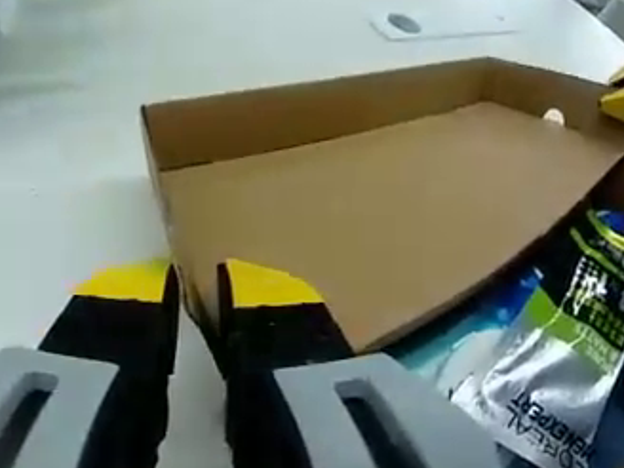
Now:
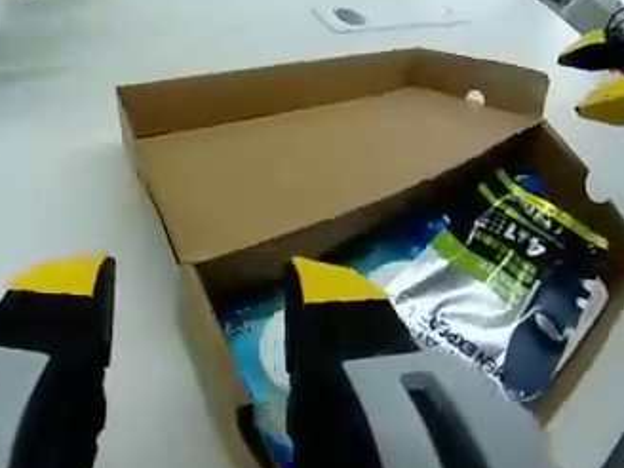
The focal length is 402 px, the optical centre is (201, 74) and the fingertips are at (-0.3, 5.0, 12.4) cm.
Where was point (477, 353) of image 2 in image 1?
[567, 434]
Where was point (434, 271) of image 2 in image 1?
[531, 341]
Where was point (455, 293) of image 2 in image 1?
[548, 366]
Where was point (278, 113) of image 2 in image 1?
[337, 136]
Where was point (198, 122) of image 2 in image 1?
[245, 149]
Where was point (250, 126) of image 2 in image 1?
[304, 152]
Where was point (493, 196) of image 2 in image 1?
[584, 242]
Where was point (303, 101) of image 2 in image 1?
[365, 121]
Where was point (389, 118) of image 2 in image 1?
[463, 142]
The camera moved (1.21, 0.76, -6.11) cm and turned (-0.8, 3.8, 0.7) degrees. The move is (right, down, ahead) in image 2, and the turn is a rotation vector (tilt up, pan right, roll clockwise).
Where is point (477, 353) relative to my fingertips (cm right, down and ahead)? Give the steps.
In image 1: (567, 434)
Lens distortion: too large to triangulate
Estimated depth: about 12.6 cm
Right of the camera: about 13.7 cm
Down from the camera: about 13.8 cm
Offset = (right, down, depth) - fingertips = (13.7, 13.8, 12.6) - (-0.3, 5.0, 12.4) = (14.0, 8.8, 0.2) cm
Would closing now pinch that exact spot? no
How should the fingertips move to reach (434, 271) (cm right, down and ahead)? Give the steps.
In image 1: (531, 341)
Lens distortion: too large to triangulate
Estimated depth: about 17.8 cm
Right of the camera: about 13.1 cm
Down from the camera: about 11.1 cm
Offset = (right, down, depth) - fingertips = (13.1, 11.1, 17.8) - (-0.3, 5.0, 12.4) = (13.4, 6.1, 5.4) cm
Would closing now pinch that exact spot? no
